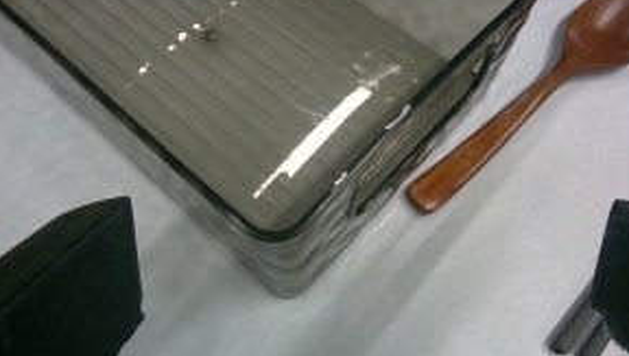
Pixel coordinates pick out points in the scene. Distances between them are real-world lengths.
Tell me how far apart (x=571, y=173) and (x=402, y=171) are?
3.47 inches

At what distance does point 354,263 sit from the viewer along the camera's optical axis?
0.660 ft

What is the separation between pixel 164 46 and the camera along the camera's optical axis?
253mm

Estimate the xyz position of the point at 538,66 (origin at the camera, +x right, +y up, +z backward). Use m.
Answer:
(0.118, 0.058, -0.249)

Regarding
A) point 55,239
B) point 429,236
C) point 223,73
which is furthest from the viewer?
point 223,73

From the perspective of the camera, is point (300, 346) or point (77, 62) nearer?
point (300, 346)

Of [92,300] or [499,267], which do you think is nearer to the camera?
[92,300]

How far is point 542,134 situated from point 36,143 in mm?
244

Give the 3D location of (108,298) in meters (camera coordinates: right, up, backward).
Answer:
(-0.034, -0.020, -0.078)

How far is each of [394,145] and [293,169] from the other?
7.6cm

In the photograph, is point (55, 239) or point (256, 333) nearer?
point (55, 239)

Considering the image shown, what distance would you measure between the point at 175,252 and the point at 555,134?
18.7 cm

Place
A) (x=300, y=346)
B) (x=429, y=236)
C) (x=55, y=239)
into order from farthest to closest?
1. (x=429, y=236)
2. (x=300, y=346)
3. (x=55, y=239)

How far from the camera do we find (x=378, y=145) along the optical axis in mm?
141

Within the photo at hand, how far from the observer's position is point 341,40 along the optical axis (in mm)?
255

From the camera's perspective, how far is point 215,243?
205 millimetres

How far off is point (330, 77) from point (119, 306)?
0.18 meters

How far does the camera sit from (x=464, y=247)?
204 millimetres

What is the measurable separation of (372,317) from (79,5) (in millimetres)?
229

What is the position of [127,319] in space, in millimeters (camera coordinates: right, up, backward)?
(-33, -25, -83)

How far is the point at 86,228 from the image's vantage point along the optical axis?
0.07 metres

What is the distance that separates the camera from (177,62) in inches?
9.77

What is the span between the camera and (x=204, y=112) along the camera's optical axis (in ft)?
0.77
